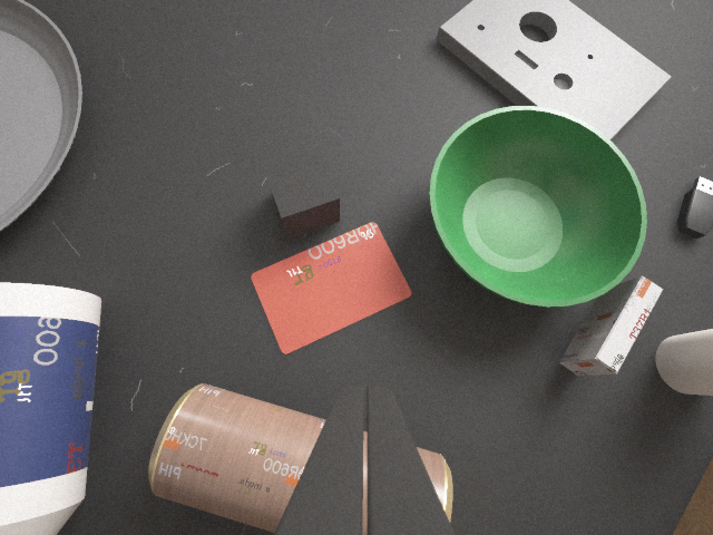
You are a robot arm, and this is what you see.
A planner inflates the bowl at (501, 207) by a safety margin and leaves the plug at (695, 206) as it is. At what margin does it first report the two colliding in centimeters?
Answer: Around 6cm.
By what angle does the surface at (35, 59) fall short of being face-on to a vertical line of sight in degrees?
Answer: Around 1 degree.
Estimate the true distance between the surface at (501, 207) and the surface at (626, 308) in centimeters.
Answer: Around 9cm.
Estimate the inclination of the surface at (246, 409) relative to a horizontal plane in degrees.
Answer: Around 58 degrees.
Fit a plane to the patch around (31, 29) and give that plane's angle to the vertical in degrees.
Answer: Around 58 degrees.
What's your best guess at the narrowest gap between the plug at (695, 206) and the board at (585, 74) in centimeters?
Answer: Around 6cm.
